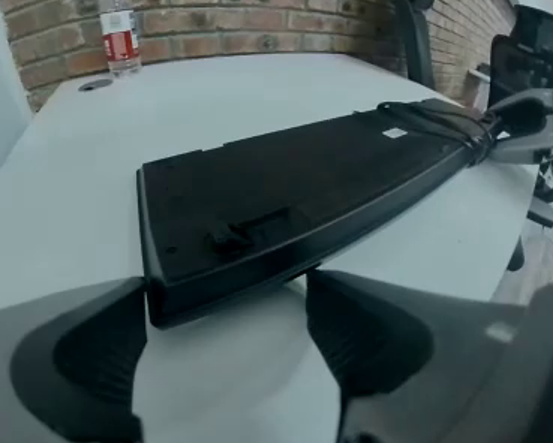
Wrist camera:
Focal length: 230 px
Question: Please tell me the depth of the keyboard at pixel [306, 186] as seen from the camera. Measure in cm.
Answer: 11.6 cm

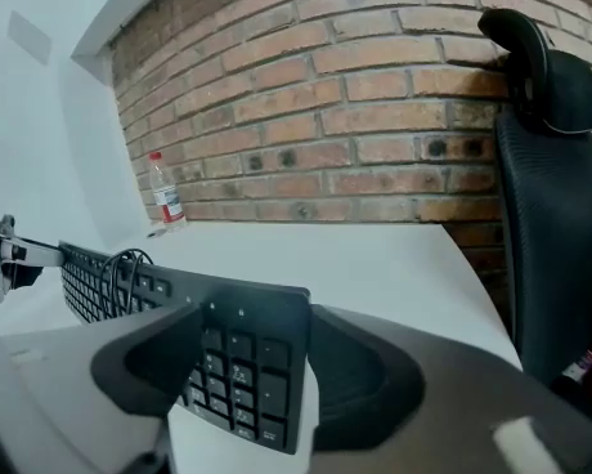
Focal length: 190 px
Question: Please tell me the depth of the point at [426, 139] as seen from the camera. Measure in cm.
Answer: 30.7 cm

